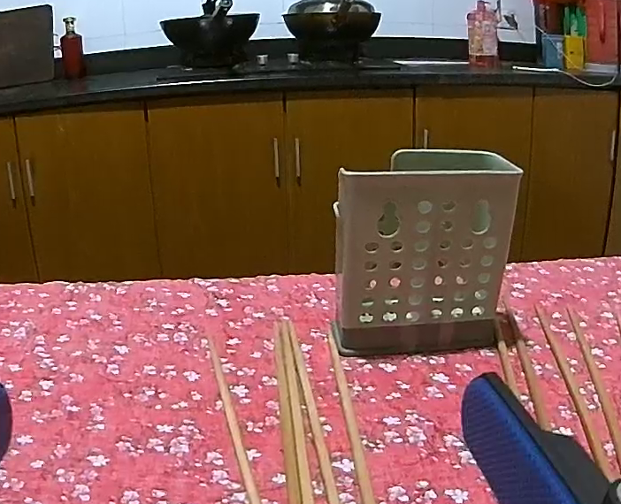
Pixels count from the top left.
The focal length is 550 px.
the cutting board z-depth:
1.67 m
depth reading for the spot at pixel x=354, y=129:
1.51 m
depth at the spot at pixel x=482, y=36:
1.95 m
